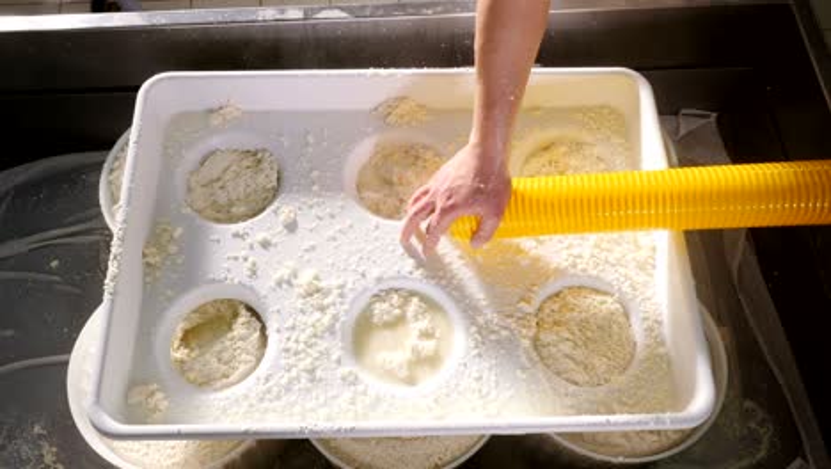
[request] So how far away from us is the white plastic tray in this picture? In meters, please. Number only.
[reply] 1.53
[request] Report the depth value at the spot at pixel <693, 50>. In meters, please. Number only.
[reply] 1.77
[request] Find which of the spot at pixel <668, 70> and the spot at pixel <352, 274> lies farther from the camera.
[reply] spot at pixel <668, 70>
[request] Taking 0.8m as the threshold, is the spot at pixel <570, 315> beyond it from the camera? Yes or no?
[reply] Yes.
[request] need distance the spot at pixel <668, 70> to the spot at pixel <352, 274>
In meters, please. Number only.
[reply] 0.63
